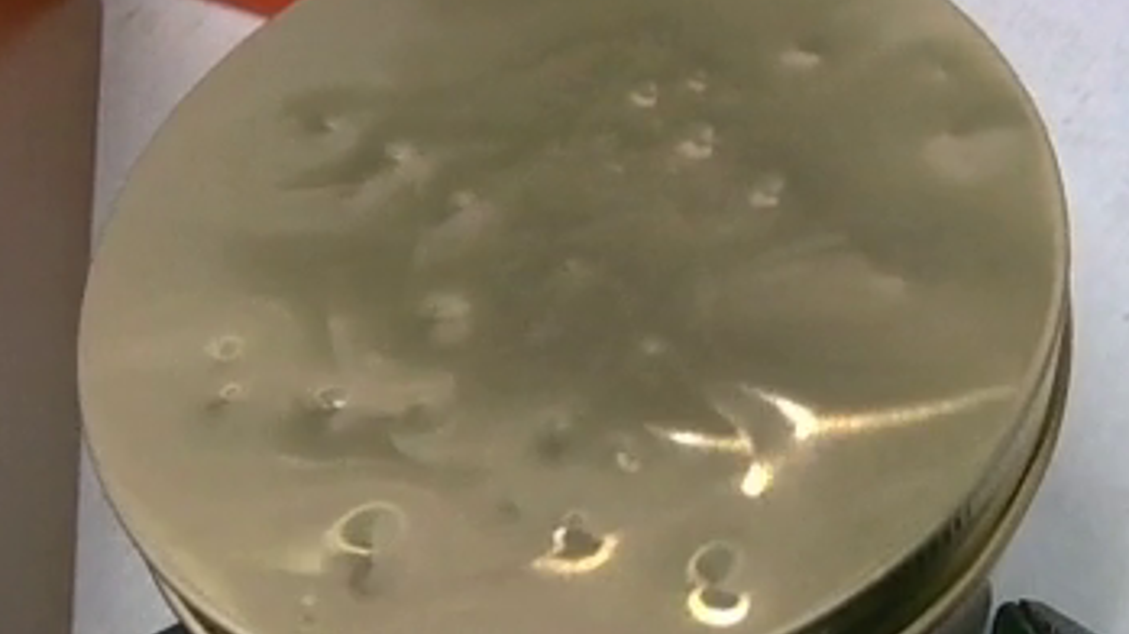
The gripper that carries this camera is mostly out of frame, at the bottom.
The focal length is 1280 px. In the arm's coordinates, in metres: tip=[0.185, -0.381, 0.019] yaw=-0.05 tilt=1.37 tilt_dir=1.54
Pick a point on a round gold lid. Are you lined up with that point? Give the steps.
Round gold lid: pixel (577, 312)
Going straight down, the gripper lands at: (646, 626)
Error right in the image ≈ 0.003 m
Error up in the image ≈ 0.001 m
Image right, in the arm's axes = (cos(yaw), sin(yaw)) = (cos(-0.05), sin(-0.05)) = (0.999, -0.050)
Image up, in the arm's axes = (-sin(yaw), cos(yaw)) = (0.050, 0.999)
Move = error right · image right + error up · image up = 0.003 · (0.999, -0.050) + 0.001 · (0.050, 0.999) = (0.003, 0.001) m
Goal = tip + move = (0.185, -0.381) + (0.003, 0.001) = (0.188, -0.380) m
Distance to move = √(0.003² + 0.001²) = 0.003 m
Lined up (within 0.02 m)? 0.003 < 0.02, so yes
